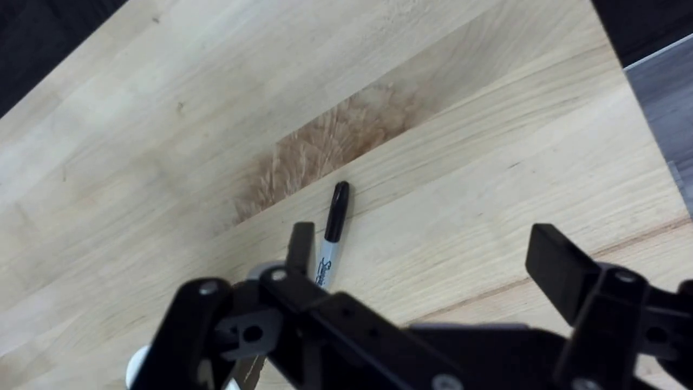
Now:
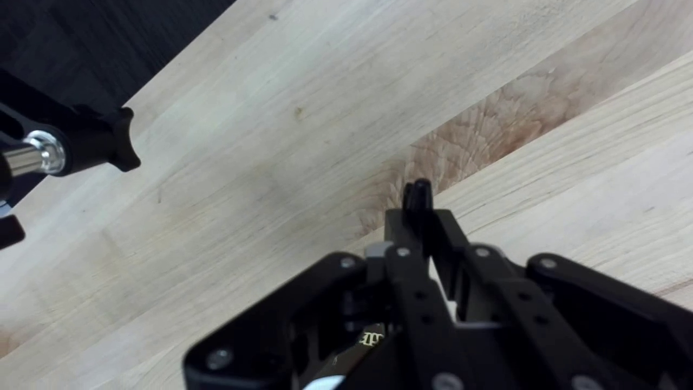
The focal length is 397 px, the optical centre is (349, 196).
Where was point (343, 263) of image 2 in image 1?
on the gripper
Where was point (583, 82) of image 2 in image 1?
[418, 97]
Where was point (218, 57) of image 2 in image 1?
[111, 51]
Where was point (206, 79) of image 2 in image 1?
[101, 71]
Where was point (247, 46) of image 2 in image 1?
[135, 43]
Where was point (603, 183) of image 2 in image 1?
[439, 189]
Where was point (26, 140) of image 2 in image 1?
out of view
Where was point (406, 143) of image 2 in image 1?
[272, 141]
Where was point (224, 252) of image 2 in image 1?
[122, 230]
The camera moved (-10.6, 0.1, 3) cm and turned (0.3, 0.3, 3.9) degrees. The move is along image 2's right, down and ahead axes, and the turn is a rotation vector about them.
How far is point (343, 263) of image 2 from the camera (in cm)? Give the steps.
Same point in image 1: it moves with the camera, so can't triangulate
Estimated depth: about 11.9 cm
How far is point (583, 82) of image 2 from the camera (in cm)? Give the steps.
Same point in image 1: (418, 97)
Lens distortion: small
With the camera's turn undone = (418, 97) rotated by (-0.3, -0.3, -3.9) degrees = (409, 95)
Shift in x = 409 - 583 = -174 px
Pixels from centre = 409 - 349 = 60 px
Depth = (focal length * move right - pixels from centre * move ahead) / shift = (397 * (-10.6) - 60 * 3) / (-174) = (-4208.2 - 180) / (-174) = -4388.2 / (-174) = 25.2 cm
